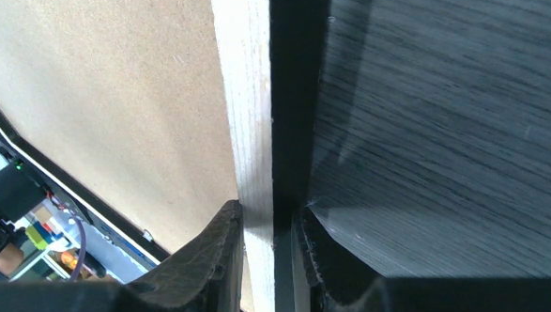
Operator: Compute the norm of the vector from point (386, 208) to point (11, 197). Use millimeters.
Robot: Roughly 514 millimeters.
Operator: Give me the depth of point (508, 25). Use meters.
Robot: It's roughly 0.067 meters from the lens.
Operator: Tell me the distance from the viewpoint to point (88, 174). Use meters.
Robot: Point (88, 174) sits about 0.310 meters away.
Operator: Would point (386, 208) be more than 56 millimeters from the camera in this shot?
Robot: Yes.
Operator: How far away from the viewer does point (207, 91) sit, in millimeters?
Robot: Approximately 123 millimeters.
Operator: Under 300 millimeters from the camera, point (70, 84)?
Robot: Yes.
